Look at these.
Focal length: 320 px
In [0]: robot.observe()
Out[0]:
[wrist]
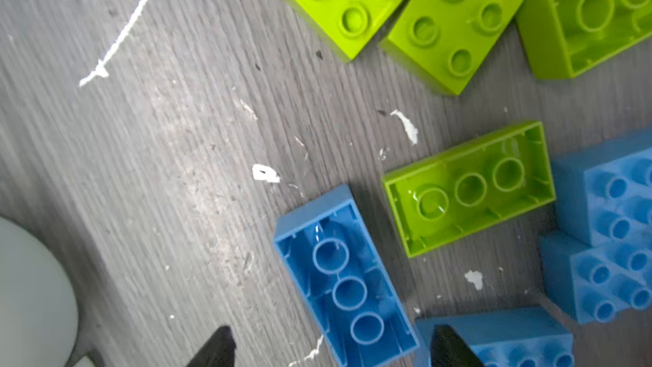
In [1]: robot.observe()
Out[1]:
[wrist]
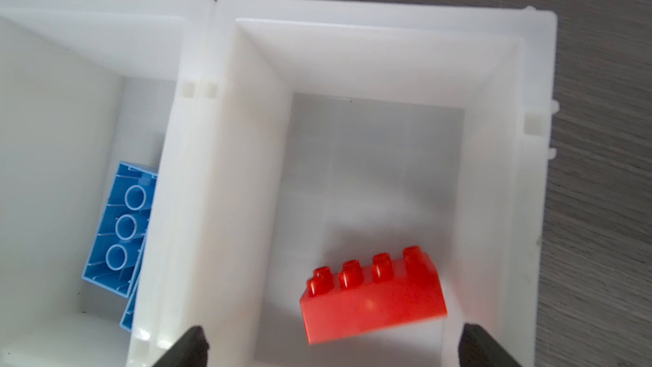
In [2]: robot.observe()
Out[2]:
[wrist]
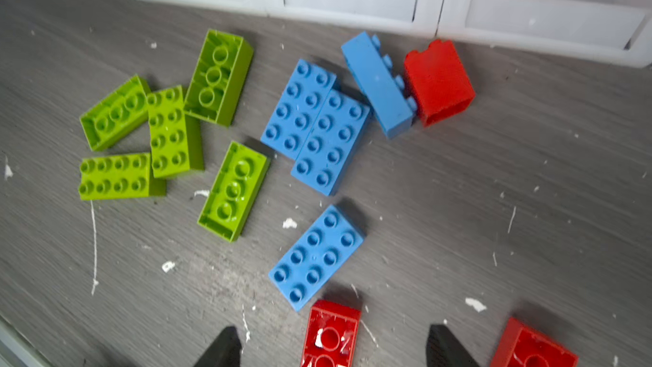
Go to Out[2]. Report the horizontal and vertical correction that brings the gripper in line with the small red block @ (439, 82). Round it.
Needs 7 centimetres to the right and 4 centimetres up to point at the small red block @ (439, 82).
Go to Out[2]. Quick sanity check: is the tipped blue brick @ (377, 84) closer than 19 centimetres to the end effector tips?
yes
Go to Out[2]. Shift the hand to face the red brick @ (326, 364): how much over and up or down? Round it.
Go 0 centimetres to the left and 12 centimetres down.
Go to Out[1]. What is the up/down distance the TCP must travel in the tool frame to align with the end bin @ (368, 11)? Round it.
I'd say 8 centimetres up.
